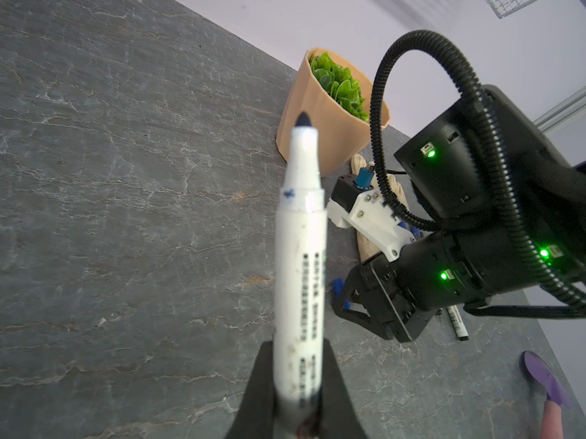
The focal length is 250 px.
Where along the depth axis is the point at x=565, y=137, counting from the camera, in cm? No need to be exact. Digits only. 64
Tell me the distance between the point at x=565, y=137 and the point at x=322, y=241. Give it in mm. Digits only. 919
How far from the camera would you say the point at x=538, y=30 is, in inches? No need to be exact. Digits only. 20
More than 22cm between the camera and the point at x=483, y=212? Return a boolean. false
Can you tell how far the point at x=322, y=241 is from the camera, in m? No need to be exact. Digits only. 0.06
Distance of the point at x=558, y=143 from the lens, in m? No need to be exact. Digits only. 0.64
